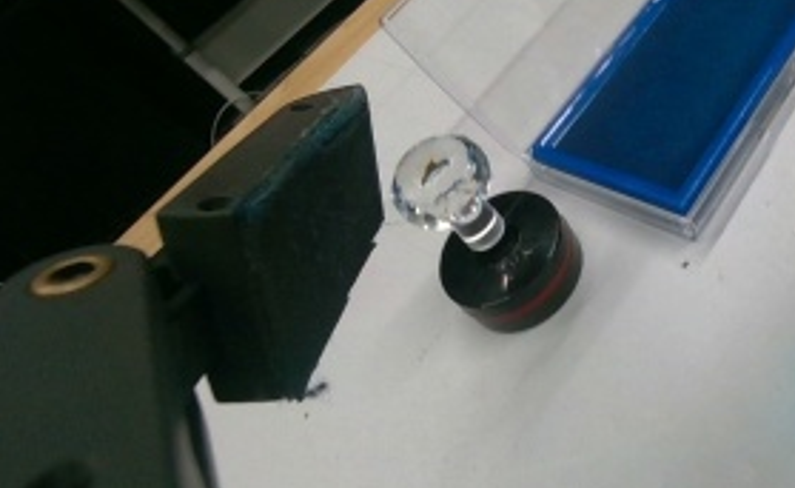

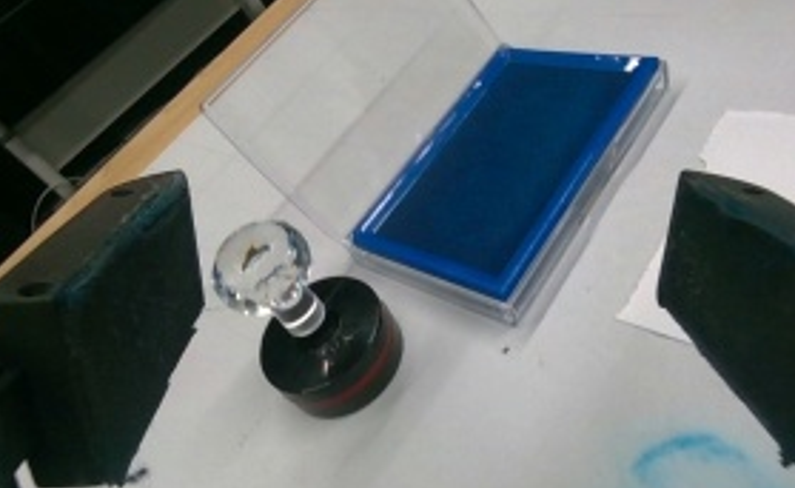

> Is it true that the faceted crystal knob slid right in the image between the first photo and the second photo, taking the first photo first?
no
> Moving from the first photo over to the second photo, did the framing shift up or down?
up
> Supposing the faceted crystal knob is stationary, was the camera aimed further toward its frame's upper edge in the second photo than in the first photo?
yes
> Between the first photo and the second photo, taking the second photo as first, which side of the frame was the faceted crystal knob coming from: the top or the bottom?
the bottom
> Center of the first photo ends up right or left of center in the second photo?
left
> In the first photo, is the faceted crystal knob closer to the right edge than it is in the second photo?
yes
